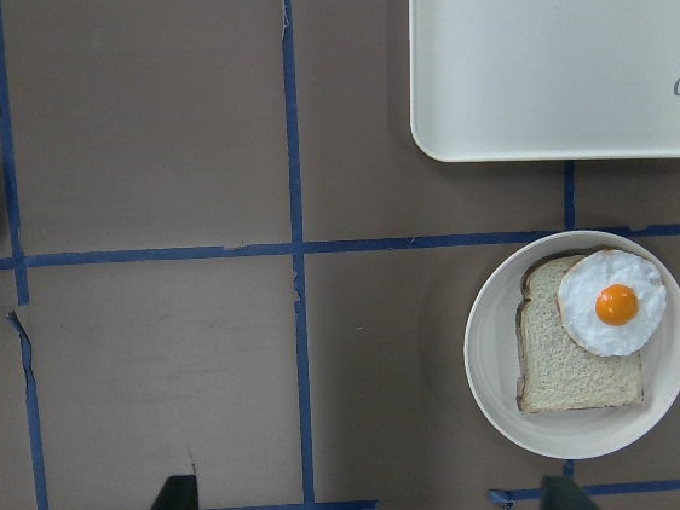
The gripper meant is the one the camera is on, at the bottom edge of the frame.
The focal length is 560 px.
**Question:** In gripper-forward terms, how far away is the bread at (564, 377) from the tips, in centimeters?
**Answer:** 32.5 centimeters

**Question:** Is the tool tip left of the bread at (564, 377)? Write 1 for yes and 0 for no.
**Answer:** 1

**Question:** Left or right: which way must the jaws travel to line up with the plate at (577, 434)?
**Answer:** right

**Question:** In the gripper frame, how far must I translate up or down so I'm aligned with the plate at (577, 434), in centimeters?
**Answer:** down by 11.1 centimeters

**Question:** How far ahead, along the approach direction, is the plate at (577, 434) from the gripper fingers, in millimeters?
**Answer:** 332 millimeters

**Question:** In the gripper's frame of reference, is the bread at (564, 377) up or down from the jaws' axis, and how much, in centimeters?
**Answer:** down by 5.7 centimeters

